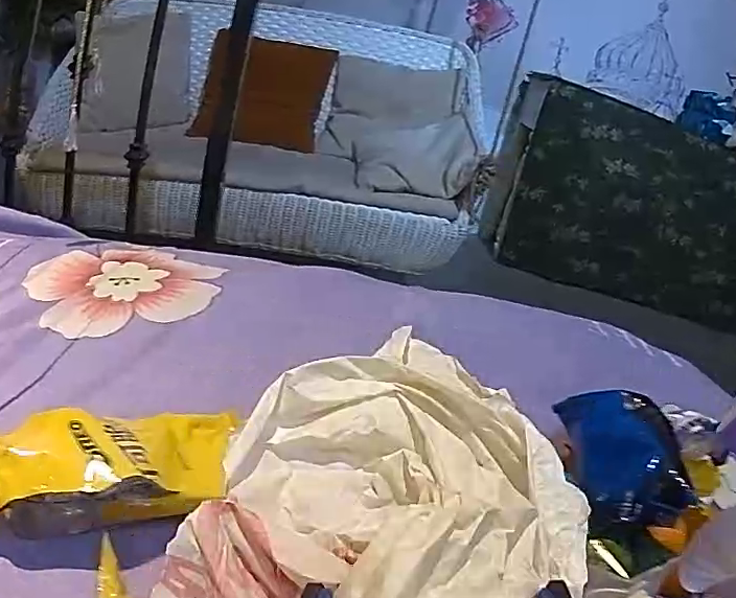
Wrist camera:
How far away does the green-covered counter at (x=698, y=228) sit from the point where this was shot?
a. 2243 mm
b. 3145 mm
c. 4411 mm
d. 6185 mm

a

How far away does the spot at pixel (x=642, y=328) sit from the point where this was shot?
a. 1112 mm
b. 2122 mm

b

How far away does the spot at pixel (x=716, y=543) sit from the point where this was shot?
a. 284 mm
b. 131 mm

a

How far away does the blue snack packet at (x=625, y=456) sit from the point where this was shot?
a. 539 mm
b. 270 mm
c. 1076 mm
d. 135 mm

b

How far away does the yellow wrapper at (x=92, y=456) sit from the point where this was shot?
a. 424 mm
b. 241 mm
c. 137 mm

b

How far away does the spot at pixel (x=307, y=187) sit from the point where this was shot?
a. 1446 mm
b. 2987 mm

a

